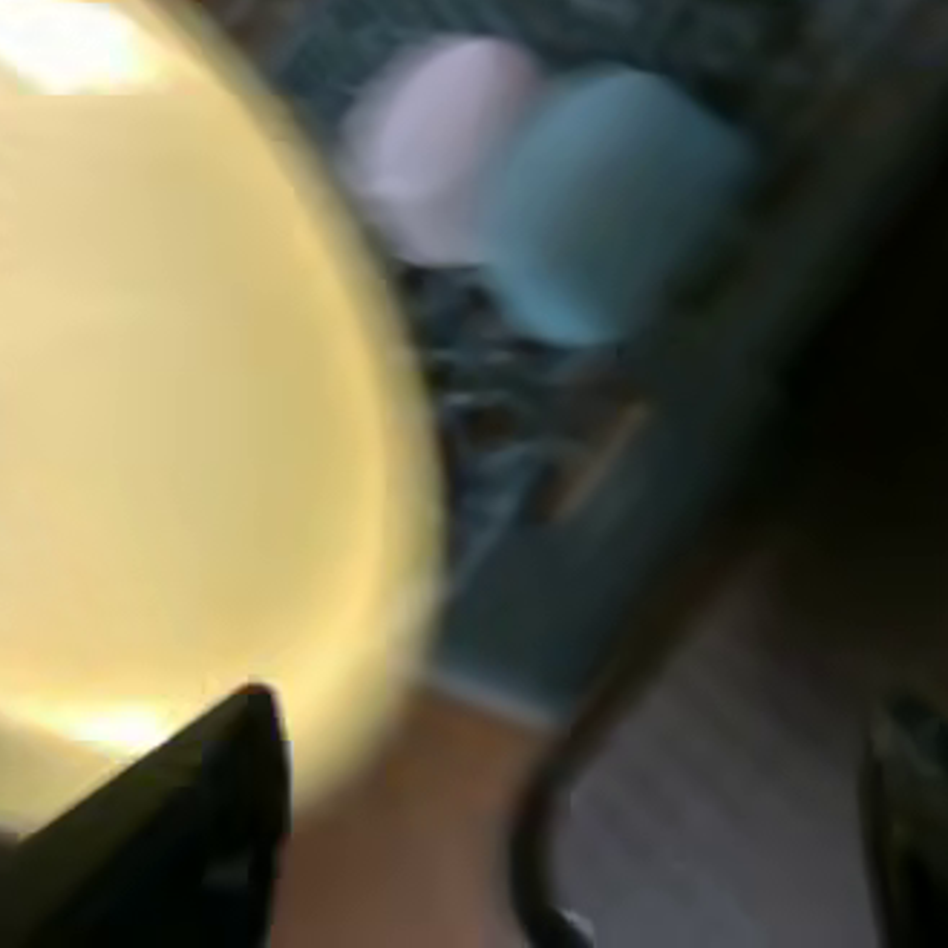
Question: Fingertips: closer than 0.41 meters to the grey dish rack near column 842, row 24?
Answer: Yes

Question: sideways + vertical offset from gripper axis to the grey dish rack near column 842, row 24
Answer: Right: 0.095 meters and up: 0.064 meters

